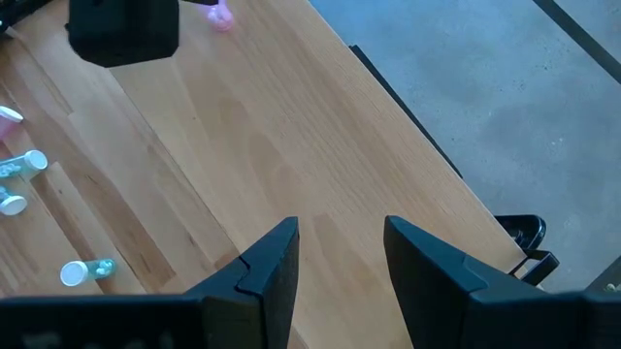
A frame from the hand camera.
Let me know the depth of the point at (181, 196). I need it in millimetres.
Roughly 426 millimetres.
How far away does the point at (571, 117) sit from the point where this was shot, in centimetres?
Roughly 133.5 centimetres.
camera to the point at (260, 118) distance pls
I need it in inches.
Roughly 11.4 inches.
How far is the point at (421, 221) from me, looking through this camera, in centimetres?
Roughly 27.5 centimetres.
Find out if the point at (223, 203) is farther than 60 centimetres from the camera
No.
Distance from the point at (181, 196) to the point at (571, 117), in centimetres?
Roughly 159.1 centimetres.
